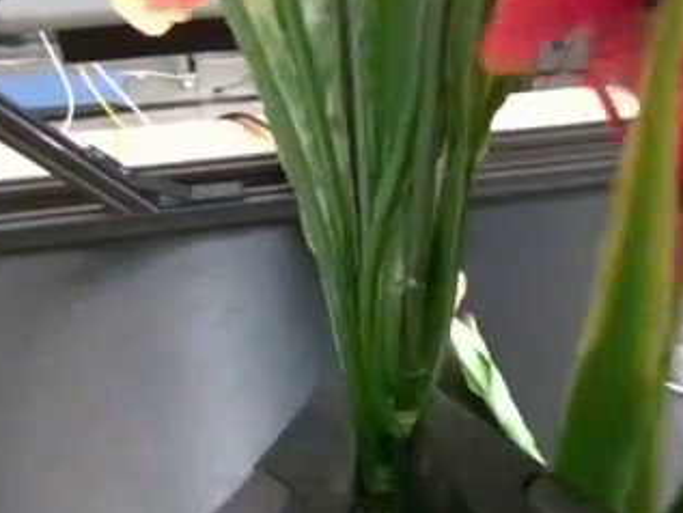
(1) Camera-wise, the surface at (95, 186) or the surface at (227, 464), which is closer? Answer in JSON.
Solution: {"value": "surface at (227, 464)"}
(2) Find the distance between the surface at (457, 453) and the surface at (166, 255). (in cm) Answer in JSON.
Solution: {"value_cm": 41.3}
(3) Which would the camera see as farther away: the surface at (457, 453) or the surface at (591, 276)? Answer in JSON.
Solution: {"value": "surface at (591, 276)"}
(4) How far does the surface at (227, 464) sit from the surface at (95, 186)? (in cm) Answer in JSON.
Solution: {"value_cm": 22.9}
